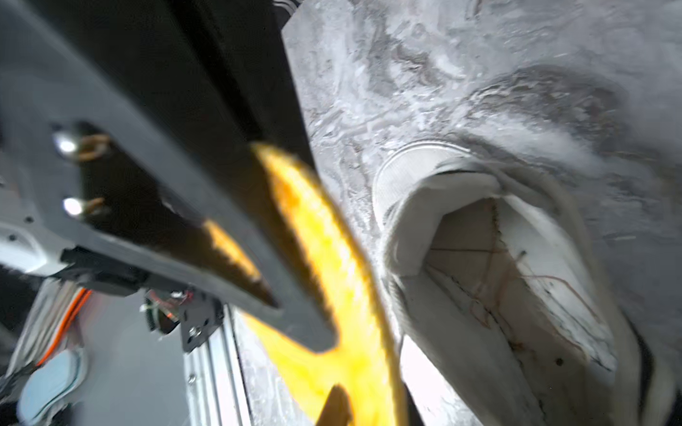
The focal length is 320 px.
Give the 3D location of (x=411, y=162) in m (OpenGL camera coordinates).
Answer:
(0.064, 0.043, -0.284)

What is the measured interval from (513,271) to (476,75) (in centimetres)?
16.6

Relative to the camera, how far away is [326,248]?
70mm

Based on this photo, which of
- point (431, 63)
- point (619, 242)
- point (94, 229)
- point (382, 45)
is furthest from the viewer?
point (382, 45)

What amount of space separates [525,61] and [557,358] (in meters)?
0.21

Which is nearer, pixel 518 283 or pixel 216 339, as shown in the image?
pixel 518 283

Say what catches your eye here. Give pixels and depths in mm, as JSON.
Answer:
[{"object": "insole", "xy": [338, 286], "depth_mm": 72}]

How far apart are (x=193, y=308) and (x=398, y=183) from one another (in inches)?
11.87

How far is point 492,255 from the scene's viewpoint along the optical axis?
0.20 metres

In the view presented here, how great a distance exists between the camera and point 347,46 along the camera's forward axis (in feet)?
1.30

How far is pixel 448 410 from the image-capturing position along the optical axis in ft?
0.68

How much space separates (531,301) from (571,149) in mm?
103

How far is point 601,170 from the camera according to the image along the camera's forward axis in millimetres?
190

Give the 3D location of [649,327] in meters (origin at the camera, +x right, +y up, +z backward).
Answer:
(0.165, -0.057, -0.156)

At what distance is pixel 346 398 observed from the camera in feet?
0.28

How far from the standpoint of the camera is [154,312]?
1.503 ft

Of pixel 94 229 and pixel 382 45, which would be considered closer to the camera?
pixel 94 229

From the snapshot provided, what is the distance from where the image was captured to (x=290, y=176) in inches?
2.72
